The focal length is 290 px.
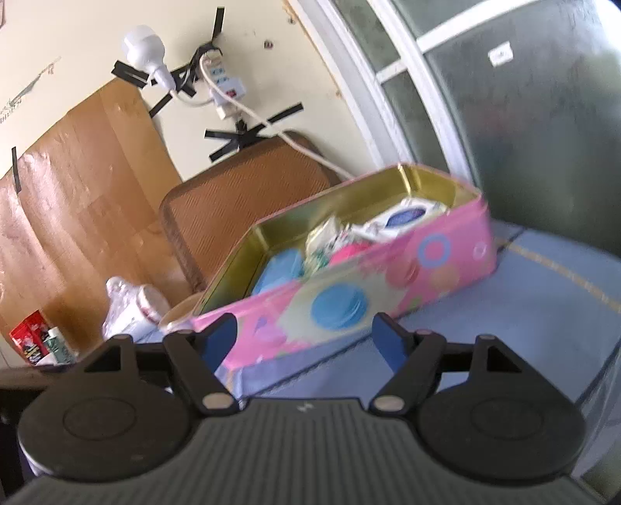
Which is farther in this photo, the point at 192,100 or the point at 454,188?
the point at 192,100

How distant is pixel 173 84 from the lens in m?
0.443

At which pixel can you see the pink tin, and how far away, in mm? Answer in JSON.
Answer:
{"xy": [349, 303], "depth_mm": 236}

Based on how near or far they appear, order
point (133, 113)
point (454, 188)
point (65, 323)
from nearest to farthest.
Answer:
point (454, 188) < point (133, 113) < point (65, 323)

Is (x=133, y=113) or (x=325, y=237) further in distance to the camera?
(x=133, y=113)

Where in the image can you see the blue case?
(280, 267)

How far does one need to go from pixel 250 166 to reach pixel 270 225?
13.5cm

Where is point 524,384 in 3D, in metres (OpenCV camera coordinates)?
(0.056, 0.034, 0.051)

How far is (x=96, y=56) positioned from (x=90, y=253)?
482 mm

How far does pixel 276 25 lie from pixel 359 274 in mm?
639

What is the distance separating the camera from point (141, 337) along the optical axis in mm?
504

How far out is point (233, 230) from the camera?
563 millimetres

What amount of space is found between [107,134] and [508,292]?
72.5 centimetres

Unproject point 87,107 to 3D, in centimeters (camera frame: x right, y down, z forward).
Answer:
(-49.0, -32.2, 46.2)

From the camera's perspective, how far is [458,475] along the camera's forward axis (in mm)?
33

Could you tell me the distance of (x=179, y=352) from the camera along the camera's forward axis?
0.077m

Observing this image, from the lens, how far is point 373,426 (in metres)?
0.049

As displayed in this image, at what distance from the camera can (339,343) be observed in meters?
0.245

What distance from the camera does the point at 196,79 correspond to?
508mm
